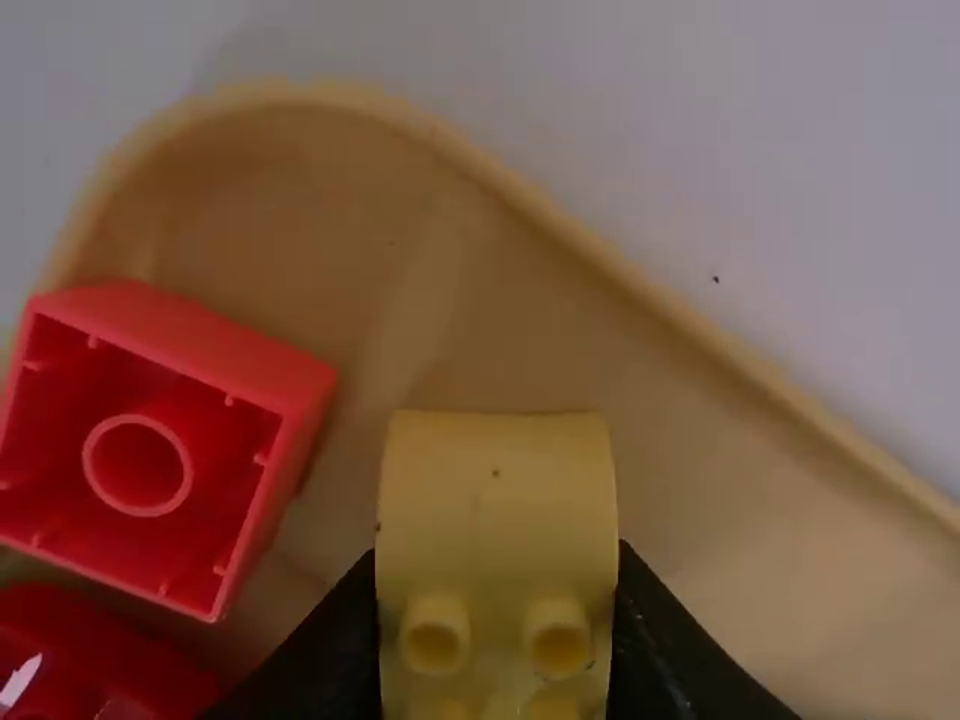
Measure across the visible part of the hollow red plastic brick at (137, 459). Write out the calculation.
True size ≈ 3.8 cm
Edges: (93, 576), (197, 303)
Size in pixels = √((197 - 93)² + (576 - 303)²) = 292 px
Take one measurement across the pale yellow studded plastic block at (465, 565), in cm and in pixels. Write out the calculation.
True size ≈ 3.0 cm
Edges: (377, 565), (617, 565)
Size in pixels = 617 - 377 = 240 px
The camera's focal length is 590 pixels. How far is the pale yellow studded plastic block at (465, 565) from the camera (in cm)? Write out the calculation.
Distance from the camera = focal length · true size / size in pixels = 590 · 3.0 / 240 = 7.4 cm
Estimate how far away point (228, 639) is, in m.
0.103
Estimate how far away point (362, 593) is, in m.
0.075
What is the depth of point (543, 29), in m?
0.080
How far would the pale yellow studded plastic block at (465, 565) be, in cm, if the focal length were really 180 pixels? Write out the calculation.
Distance from the camera = focal length · true size / size in pixels = 180 · 3.0 / 240 = 2.2 cm
